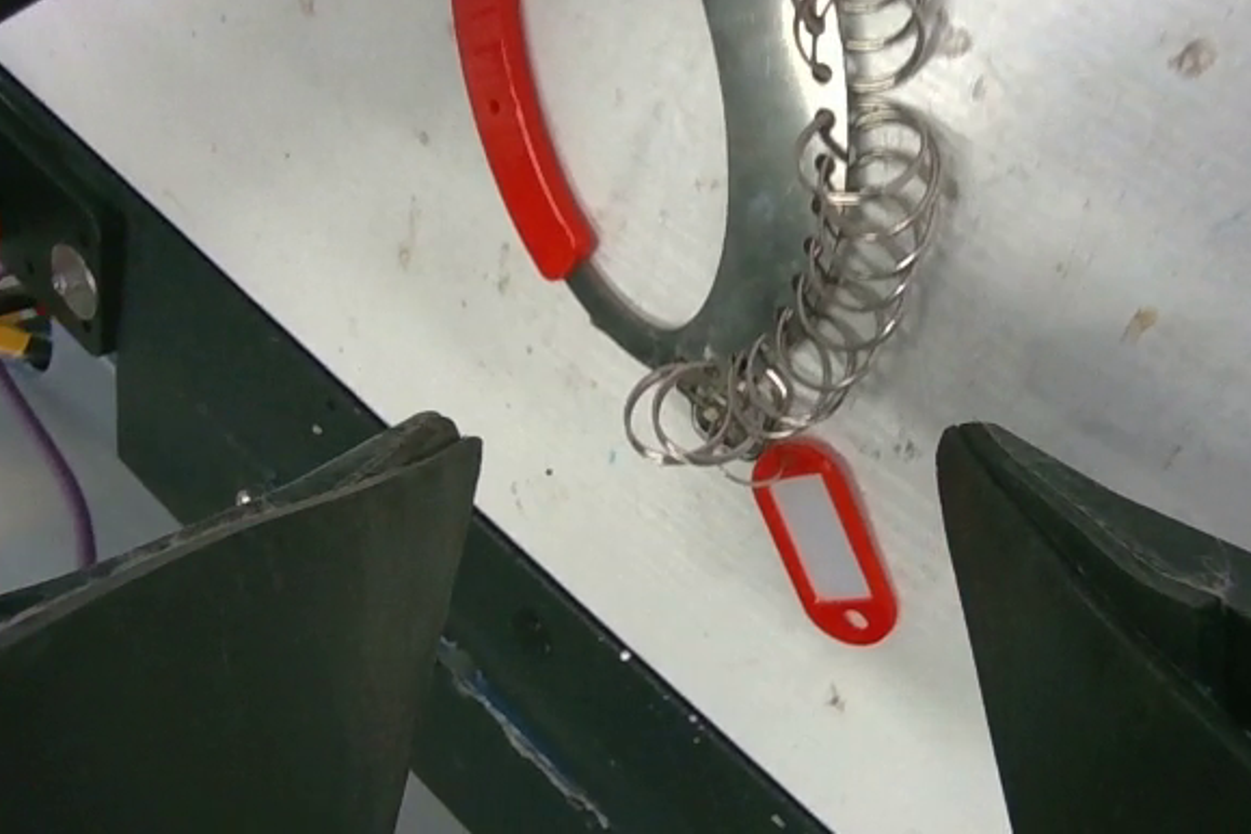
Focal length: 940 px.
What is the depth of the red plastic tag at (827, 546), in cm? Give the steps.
Actual size ≈ 5.0 cm
Endpoints: (782, 441), (870, 645)
Size in the image = √((870 − 782)² + (645 − 441)²) = 222 px
Distance from the camera = focal length × actual size ÷ size in the image = 940 × 5.0 ÷ 222 = 21.2 cm
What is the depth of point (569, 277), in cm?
21.8
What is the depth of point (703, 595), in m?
0.230
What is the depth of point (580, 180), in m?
0.210
